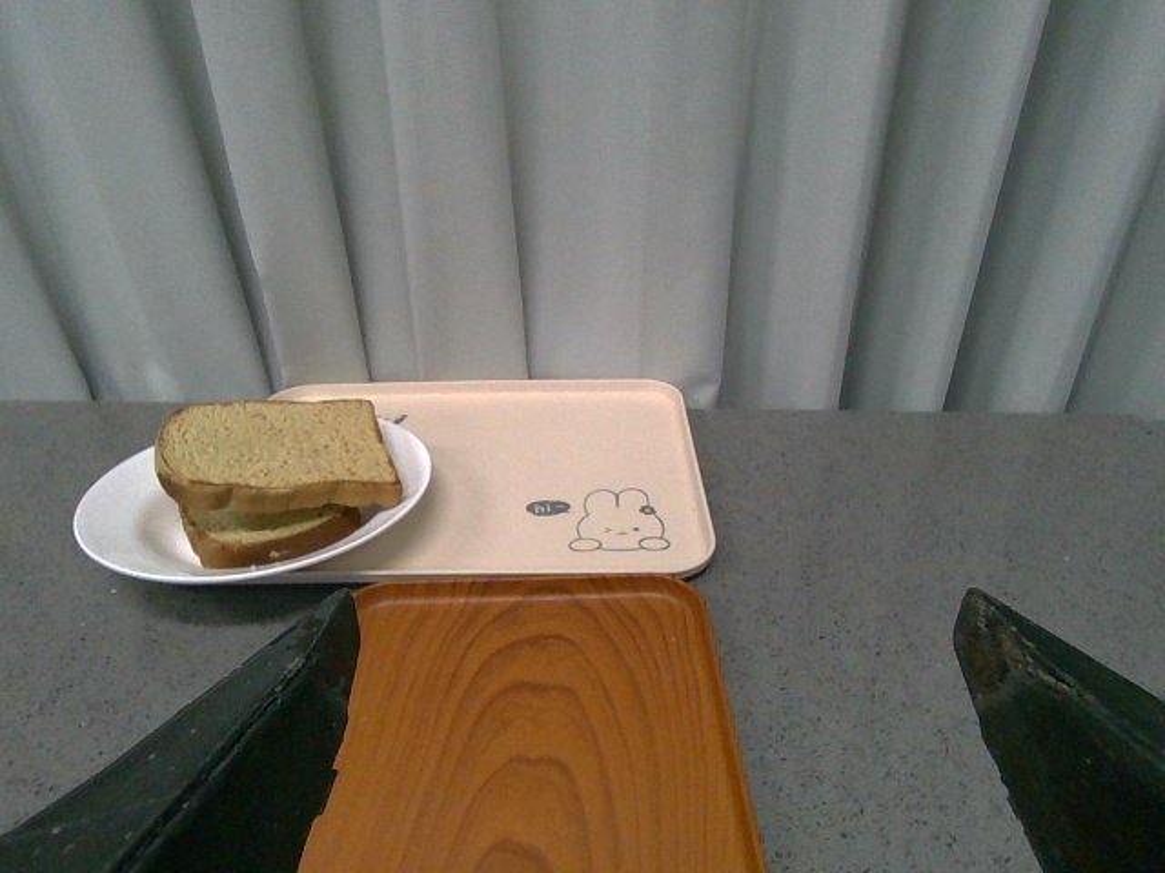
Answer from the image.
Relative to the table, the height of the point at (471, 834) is 0.0 cm.
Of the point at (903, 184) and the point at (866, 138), the point at (866, 138) is higher.
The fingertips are 24.4 cm off the table.
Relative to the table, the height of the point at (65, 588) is 0.0 cm.
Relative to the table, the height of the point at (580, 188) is 18.9 cm.
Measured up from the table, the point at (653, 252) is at 13.8 cm.
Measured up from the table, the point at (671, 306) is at 9.0 cm.
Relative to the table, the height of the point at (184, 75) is 27.4 cm.
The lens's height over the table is 31.5 cm.
